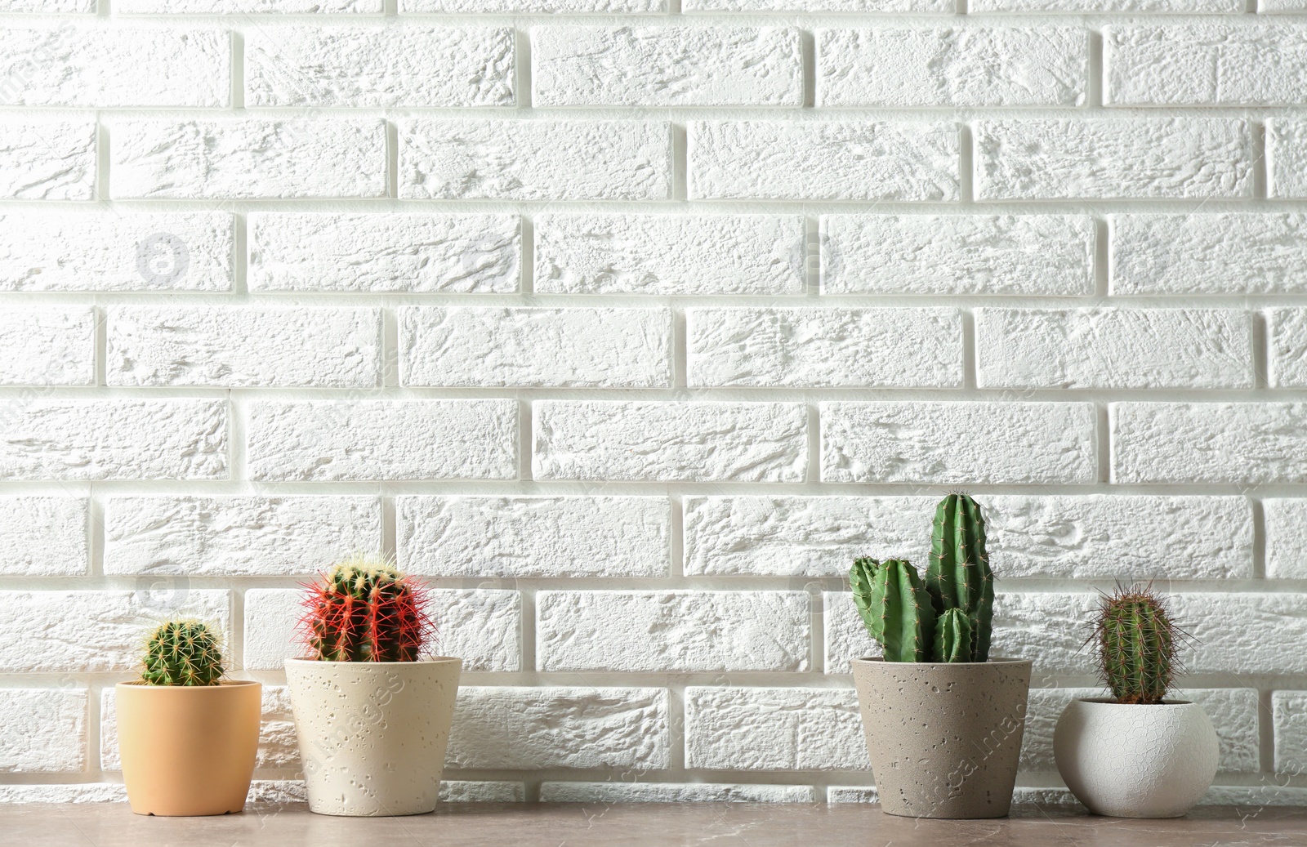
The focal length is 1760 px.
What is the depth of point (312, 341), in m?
1.452
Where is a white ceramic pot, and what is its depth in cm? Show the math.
Position in the image: (372, 732)
Edge pixels: (307, 786), (461, 660)
Apparent span = √((461 - 307)² + (786 - 660)²) = 199 px
Real span ≈ 15.0 cm
Depth = focal length × real span / apparent span = 1760 × 15.0 / 199 = 132.7 cm
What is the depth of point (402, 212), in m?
1.462
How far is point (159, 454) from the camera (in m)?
1.446
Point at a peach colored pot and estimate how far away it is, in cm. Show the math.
Position in the image: (189, 745)
Edge pixels: (123, 764), (258, 727)
Apparent span = √((258 - 123)² + (764 - 727)²) = 140 px
Real span ≈ 10.6 cm
Depth = focal length × real span / apparent span = 1760 × 10.6 / 140 = 133.3 cm
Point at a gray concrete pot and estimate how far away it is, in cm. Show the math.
Position in the image: (944, 733)
Edge pixels: (854, 681), (1016, 777)
Apparent span = √((1016 - 854)² + (777 - 681)²) = 188 px
Real span ≈ 14.0 cm
Depth = focal length × real span / apparent span = 1760 × 14.0 / 188 = 131.1 cm
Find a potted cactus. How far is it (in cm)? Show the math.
Position in the image: (938, 677)
Edge pixels: (938, 505), (949, 816)
Apparent span = √((949 - 938)² + (816 - 505)²) = 311 px
Real span ≈ 23.3 cm
Depth = focal length × real span / apparent span = 1760 × 23.3 / 311 = 131.9 cm
